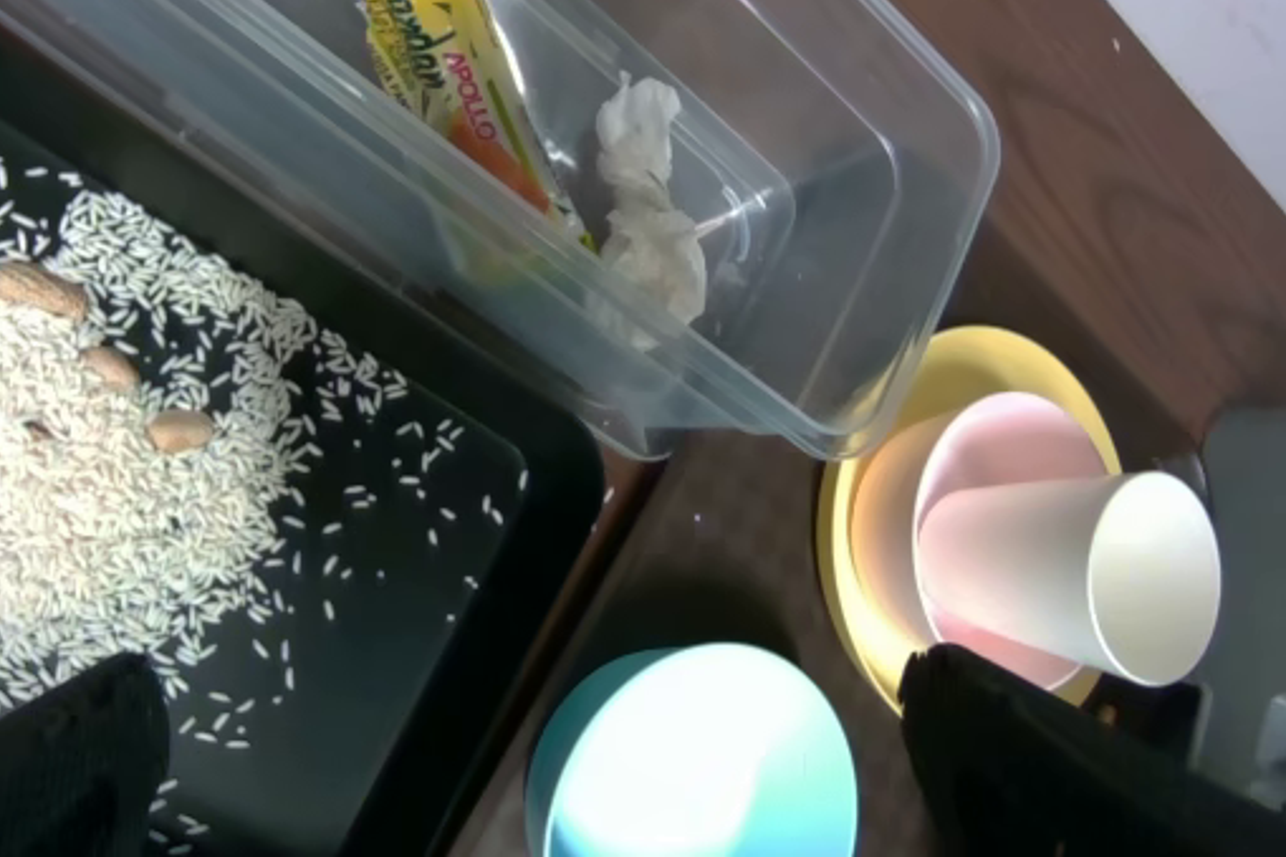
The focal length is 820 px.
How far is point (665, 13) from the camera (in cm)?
29.0
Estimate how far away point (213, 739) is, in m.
0.25
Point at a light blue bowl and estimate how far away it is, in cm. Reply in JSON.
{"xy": [693, 764], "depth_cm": 30.6}
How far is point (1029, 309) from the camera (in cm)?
39.8
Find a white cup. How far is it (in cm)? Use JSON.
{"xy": [1069, 565], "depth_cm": 28.1}
